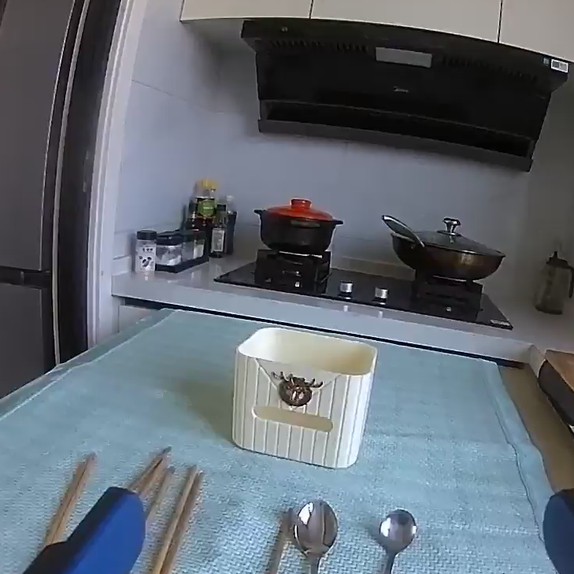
1. Judging by the image, how wide do you think the box at (303, 386) is? [inches] Number only.
6.3
2. Tell me how far it is between the red lid at (299, 208) and the box at (303, 386). [inches] Number only.
34.7
